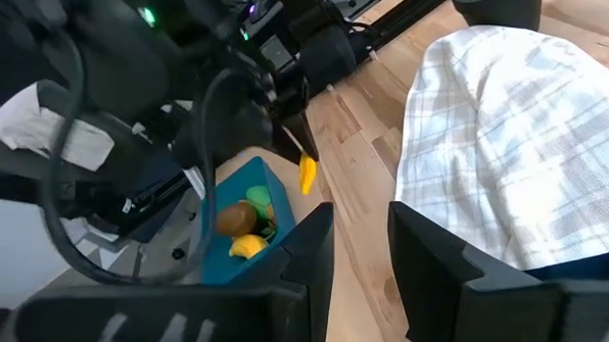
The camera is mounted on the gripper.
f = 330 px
How far away from the fingertips is the white checked cloth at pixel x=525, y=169? I need it in mm. Leave out the unit.
=> 294
In this picture, the brown ball is left of the gripper or right?
=> left
How far does the brown ball lie from the point of view of this shot? I need it in mm. Leave out the unit.
=> 473
